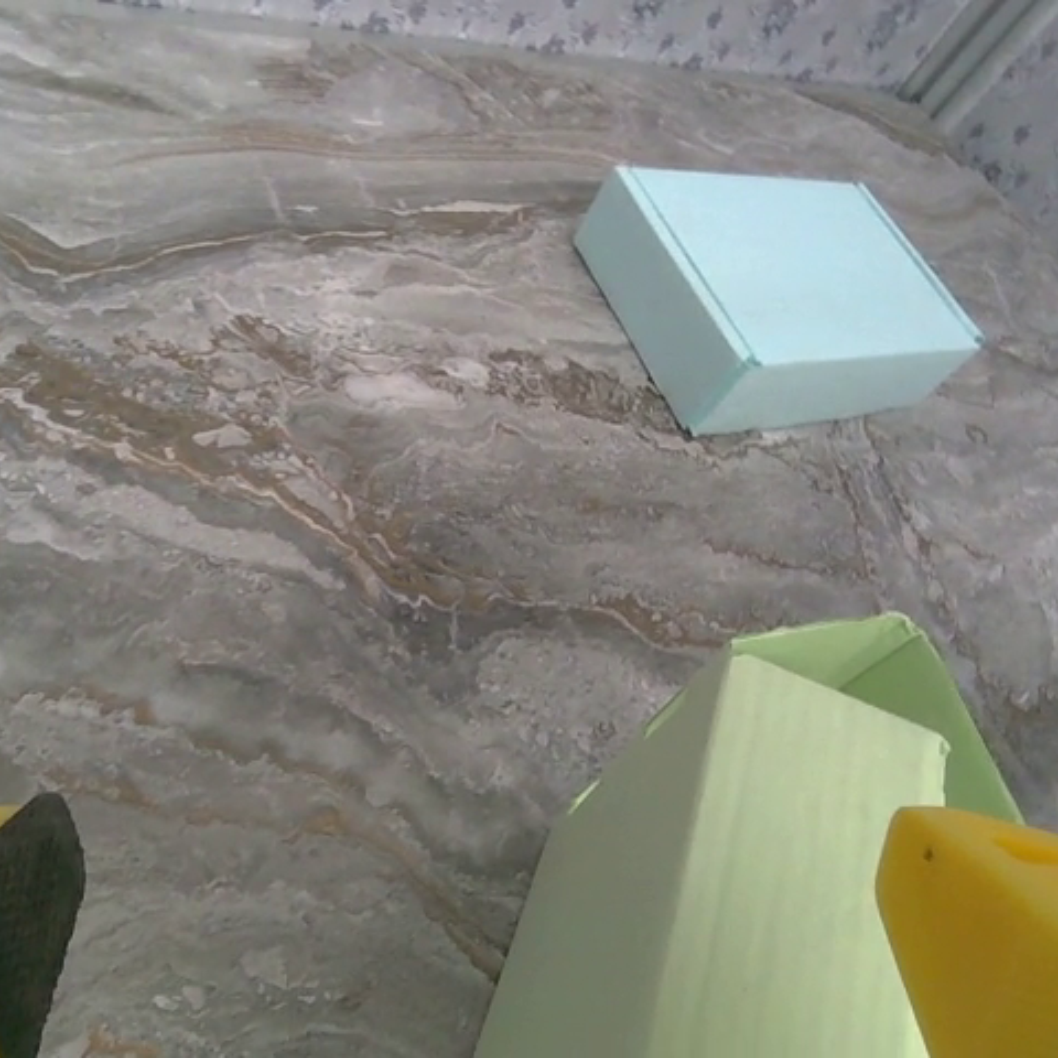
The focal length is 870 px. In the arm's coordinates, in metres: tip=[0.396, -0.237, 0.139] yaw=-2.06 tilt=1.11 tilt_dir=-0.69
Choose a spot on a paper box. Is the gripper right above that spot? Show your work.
Paper box: pixel (699, 924)
Spot straight below the gripper: (267, 1003)
Gap right in the image ~ 0.041 m
Gap up in the image ~ 0.000 m
Image right, in the arm's axes = (cos(yaw), sin(yaw)) = (cos(-2.06), sin(-2.06)) = (-0.470, -0.883)
Image up, in the arm's axes = (-sin(yaw), cos(yaw)) = (0.883, -0.470)
Move = gap right * image right + gap up * image up = 0.041 * (-0.470, -0.883) + 0.000 * (0.883, -0.470) = (-0.019, -0.036) m
New position = tip + move = (0.396, -0.237) + (-0.019, -0.036) = (0.377, -0.273) m
Distance to move = sqrt((-0.019)**2 + (-0.036)**2) = 0.041 m
Lined up (within 0.02 m)? 0.041 >= 0.02, so no
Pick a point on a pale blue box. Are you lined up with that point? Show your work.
Pale blue box: pixel (772, 298)
Spot straight below the gripper: (267, 1003)
Gap right in the image ~ 0.151 m
Gap up in the image ~ 0.239 m
Image right, in the arm's axes = (cos(yaw), sin(yaw)) = (cos(-2.06), sin(-2.06)) = (-0.470, -0.883)
Image up, in the arm's axes = (-sin(yaw), cos(yaw)) = (0.883, -0.470)
Move = gap right * image right + gap up * image up = 0.151 * (-0.470, -0.883) + 0.239 * (0.883, -0.470) = (0.140, -0.246) m
New position = tip + move = (0.396, -0.237) + (0.140, -0.246) = (0.536, -0.483) m
Distance to move = sqrt(0.140**2 + (-0.246)**2) = 0.283 m
Lined up (within 0.02 m)? 0.283 >= 0.02, so no
